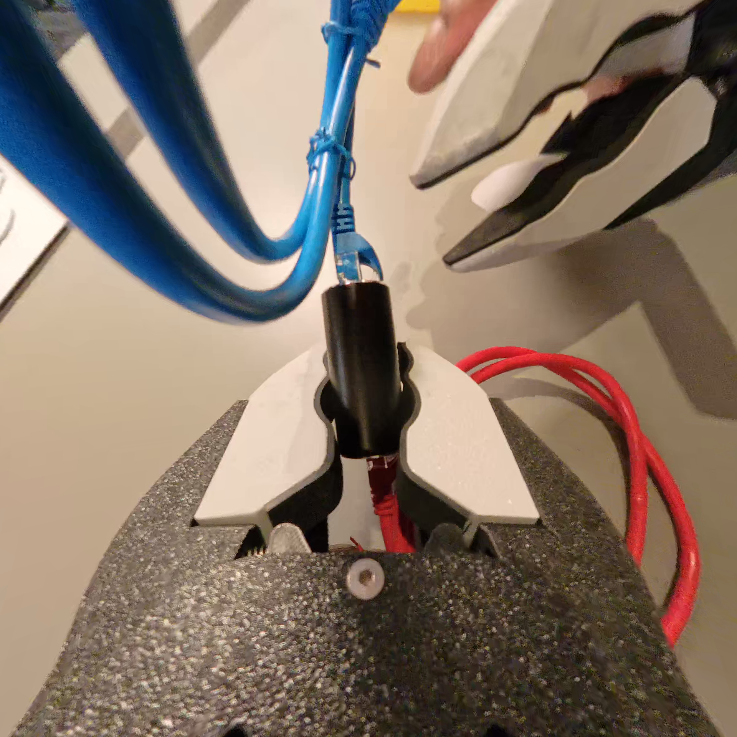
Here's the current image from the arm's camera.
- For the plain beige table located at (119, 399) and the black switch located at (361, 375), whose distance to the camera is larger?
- the plain beige table
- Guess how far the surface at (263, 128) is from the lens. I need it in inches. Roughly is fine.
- ~11in
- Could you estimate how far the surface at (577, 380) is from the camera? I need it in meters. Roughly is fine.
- ~0.16m
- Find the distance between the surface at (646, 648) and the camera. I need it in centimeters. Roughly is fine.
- ~5cm
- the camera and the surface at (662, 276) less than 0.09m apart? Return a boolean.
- false
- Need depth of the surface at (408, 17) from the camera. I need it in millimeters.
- ~316mm
